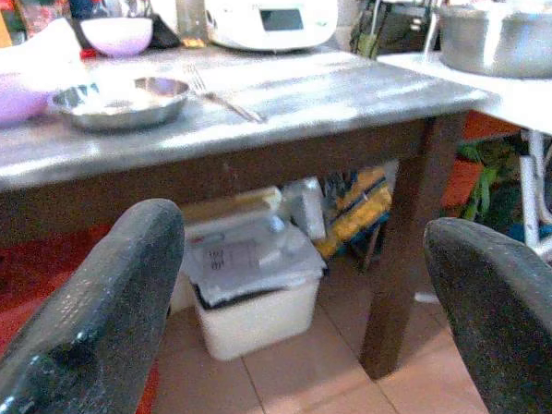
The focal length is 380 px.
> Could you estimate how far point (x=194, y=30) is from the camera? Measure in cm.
92.2 centimeters
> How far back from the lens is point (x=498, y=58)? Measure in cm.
62.8 centimeters
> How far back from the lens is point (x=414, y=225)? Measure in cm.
66.8 centimeters
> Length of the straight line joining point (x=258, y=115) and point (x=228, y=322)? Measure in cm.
57.5 centimeters
